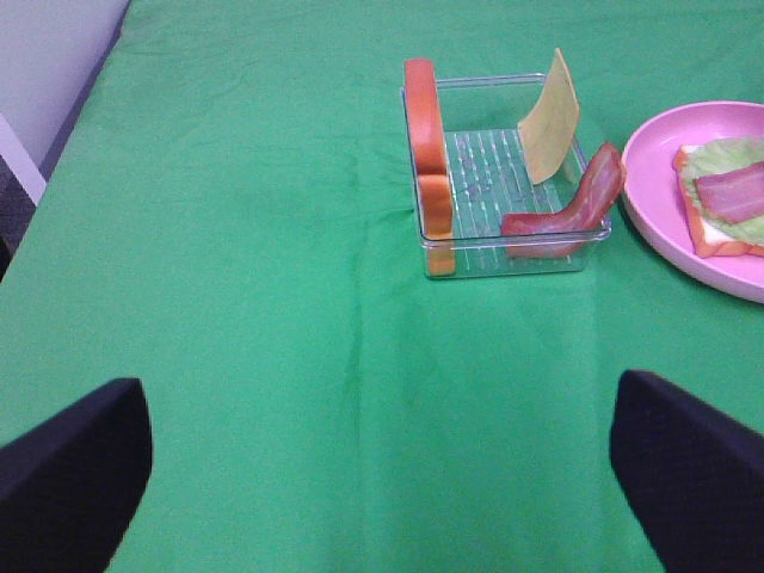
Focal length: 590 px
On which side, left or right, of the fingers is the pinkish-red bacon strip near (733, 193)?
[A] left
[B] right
B
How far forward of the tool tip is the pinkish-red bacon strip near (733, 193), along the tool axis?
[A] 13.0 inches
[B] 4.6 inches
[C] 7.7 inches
A
